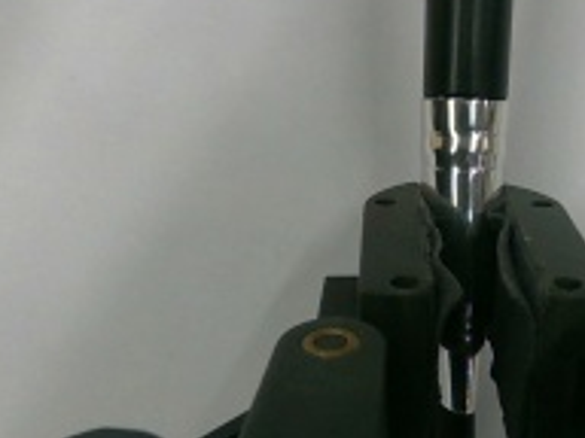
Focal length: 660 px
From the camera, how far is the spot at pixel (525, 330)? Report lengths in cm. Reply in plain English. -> Looking through the camera, the spot at pixel (525, 330) is about 8.0 cm away.
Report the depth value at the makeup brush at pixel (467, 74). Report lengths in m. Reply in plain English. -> The z-distance from the camera to the makeup brush at pixel (467, 74) is 0.091 m.
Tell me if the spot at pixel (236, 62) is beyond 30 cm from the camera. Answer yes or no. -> No
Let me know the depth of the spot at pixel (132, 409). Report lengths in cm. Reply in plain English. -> The spot at pixel (132, 409) is at a depth of 12.8 cm.
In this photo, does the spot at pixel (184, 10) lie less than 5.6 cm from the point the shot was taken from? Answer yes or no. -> No
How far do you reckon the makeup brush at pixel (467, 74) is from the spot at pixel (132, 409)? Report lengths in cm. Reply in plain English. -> From the makeup brush at pixel (467, 74) to the spot at pixel (132, 409) it is 8.6 cm.
